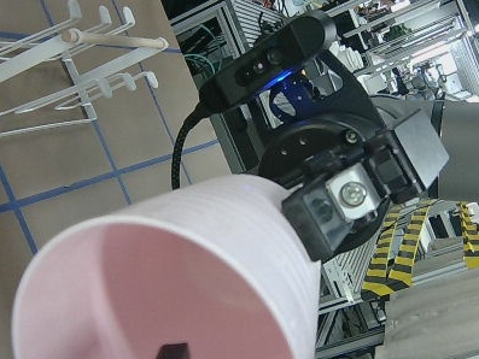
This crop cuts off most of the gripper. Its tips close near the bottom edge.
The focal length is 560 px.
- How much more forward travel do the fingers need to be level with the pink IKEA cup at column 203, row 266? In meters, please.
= 0.052
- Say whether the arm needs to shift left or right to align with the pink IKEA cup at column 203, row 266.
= left
